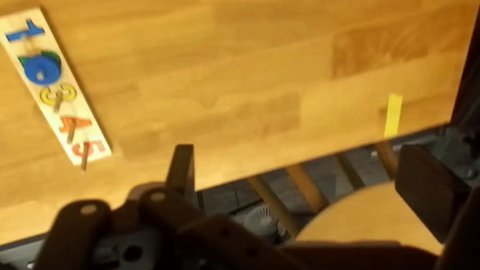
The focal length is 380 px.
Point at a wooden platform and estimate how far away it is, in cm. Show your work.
Pixel: (76, 108)
Endpoints: (14, 13), (88, 161)
Span in the image = √((88 - 14)² + (161 - 13)²) = 165 px
True span ≈ 21.3 cm
Depth = focal length · true span / span in the image = 380 · 21.3 / 165 = 49.1 cm
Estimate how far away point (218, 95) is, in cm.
52.5
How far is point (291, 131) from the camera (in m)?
0.592
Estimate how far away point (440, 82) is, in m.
0.604
